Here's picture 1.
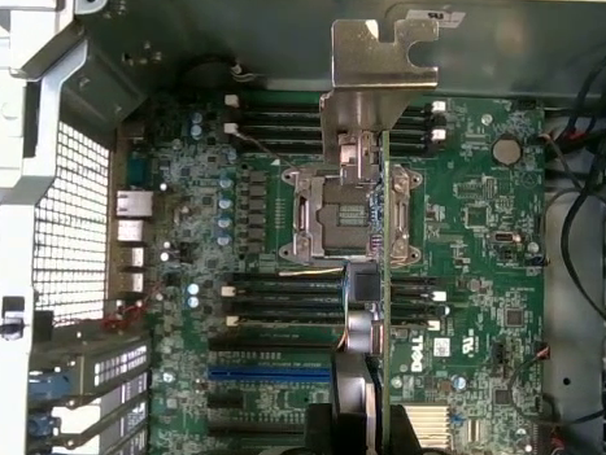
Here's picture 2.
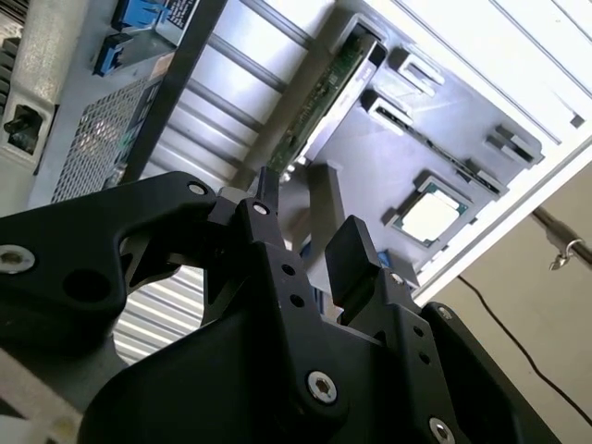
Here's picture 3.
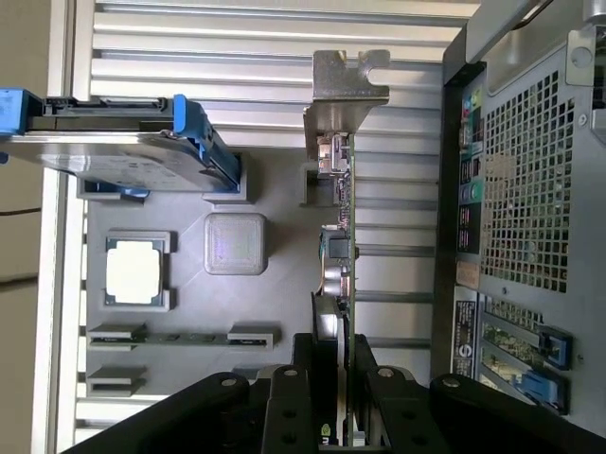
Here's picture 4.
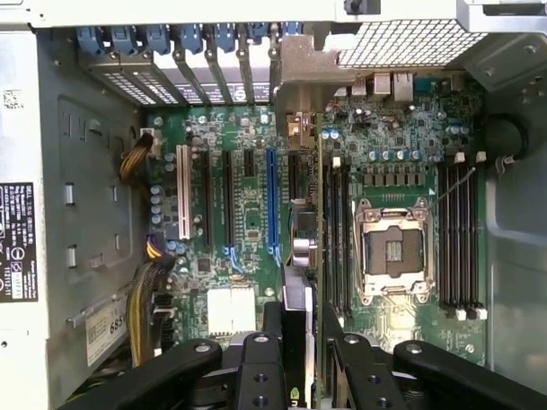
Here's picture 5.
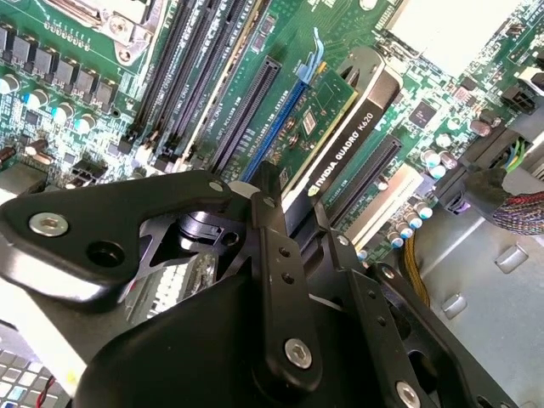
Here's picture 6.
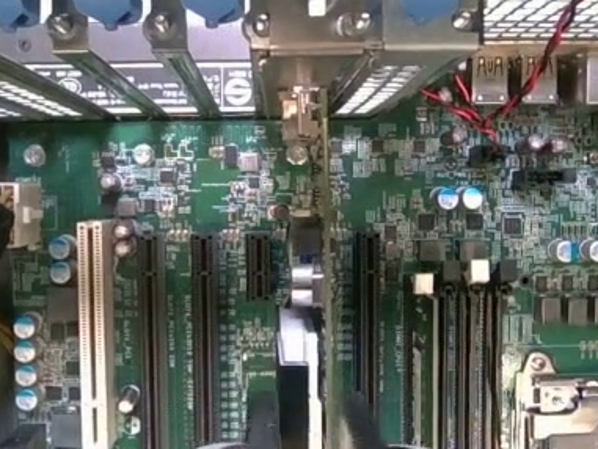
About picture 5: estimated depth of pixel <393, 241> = 0.222 metres
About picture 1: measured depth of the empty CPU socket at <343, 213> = 0.372 metres
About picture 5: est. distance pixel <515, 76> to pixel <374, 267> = 0.144 metres
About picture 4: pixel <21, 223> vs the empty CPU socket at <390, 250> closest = pixel <21, 223>
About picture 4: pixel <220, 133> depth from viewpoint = 0.333 metres
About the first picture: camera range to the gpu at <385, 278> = 0.156 metres
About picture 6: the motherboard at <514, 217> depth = 0.241 metres
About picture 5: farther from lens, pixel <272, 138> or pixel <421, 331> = pixel <272, 138>
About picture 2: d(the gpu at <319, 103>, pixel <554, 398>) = 2.367 metres
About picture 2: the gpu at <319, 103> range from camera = 0.248 metres
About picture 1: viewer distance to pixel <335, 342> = 0.365 metres
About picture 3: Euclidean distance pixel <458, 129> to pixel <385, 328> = 0.172 metres
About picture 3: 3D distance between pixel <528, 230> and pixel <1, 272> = 1.411 metres
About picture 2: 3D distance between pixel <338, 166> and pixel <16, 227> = 0.281 metres
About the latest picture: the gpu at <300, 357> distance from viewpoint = 0.169 metres
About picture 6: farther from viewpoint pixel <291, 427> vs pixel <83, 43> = pixel <291, 427>
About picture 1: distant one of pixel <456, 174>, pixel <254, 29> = pixel <456, 174>
